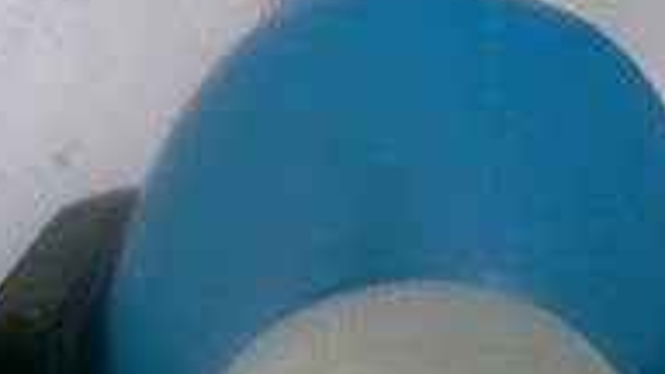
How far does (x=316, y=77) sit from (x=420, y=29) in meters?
0.011

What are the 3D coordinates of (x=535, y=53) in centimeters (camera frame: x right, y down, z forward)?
(2.0, -1.3, 7.6)

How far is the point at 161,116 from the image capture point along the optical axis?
329 mm

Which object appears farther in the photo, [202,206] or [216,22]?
[216,22]

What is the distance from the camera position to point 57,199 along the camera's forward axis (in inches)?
13.21

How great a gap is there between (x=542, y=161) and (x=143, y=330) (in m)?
0.042

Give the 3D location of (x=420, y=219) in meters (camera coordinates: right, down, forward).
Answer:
(0.008, 0.003, 0.068)

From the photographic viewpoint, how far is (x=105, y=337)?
0.079m

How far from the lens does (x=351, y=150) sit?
7.0 centimetres

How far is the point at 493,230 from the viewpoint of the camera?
0.228ft

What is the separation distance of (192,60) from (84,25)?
48 millimetres

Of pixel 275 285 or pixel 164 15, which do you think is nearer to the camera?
pixel 275 285

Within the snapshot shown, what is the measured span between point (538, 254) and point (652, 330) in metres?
0.016

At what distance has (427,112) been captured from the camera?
0.072 metres

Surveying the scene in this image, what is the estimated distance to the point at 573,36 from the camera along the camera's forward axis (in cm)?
7.9

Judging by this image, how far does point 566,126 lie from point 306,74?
0.026 meters

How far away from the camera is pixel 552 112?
74 millimetres

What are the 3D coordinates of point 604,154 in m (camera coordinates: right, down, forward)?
(0.026, -0.003, 0.076)

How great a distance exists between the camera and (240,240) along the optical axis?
71 mm

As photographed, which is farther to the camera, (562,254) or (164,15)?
(164,15)
